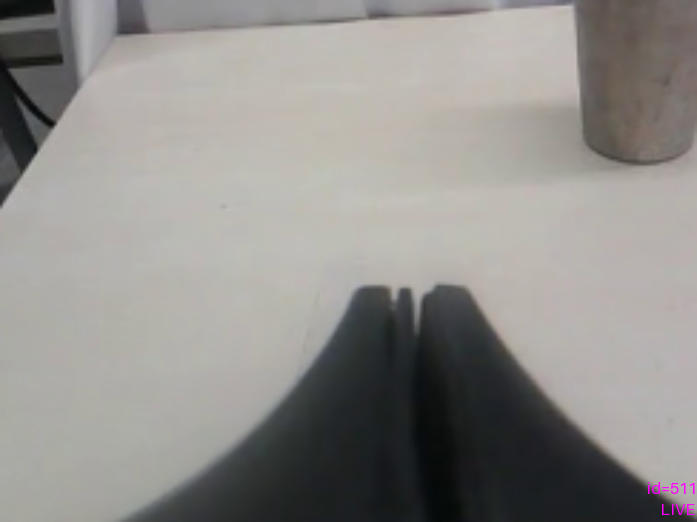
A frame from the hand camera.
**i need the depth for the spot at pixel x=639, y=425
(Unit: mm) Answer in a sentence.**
The distance from the camera to the spot at pixel x=639, y=425 is 348 millimeters.

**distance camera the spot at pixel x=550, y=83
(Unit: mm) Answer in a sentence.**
The estimated depth of the spot at pixel x=550, y=83 from the camera is 569 millimeters.

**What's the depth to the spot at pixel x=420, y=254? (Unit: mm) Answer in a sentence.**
The depth at the spot at pixel x=420, y=254 is 449 millimeters.

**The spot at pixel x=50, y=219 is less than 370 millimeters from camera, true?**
No.

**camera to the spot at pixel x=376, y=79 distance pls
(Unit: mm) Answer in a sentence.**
The depth of the spot at pixel x=376, y=79 is 605 millimeters.

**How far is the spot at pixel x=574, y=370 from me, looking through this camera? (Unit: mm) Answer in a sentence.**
Along the camera's viewing axis, the spot at pixel x=574, y=370 is 374 millimeters out.

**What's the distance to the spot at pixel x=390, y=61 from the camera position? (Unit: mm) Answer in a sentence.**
The camera's distance to the spot at pixel x=390, y=61 comes out to 625 millimeters.

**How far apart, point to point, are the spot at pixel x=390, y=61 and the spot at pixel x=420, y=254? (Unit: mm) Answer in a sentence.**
The Euclidean distance from the spot at pixel x=390, y=61 to the spot at pixel x=420, y=254 measures 223 millimeters.

